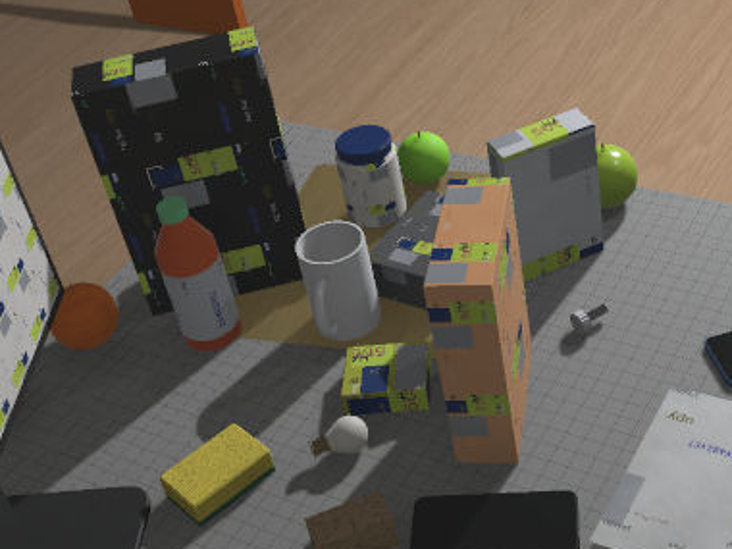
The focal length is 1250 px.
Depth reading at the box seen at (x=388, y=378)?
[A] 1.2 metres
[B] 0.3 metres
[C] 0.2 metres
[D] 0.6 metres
[A] 1.2 metres
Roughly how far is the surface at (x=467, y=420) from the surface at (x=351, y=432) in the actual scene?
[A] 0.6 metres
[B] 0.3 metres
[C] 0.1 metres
[C] 0.1 metres
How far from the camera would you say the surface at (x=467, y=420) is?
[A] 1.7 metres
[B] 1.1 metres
[B] 1.1 metres
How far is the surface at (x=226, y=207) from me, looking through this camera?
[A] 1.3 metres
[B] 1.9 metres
[A] 1.3 metres
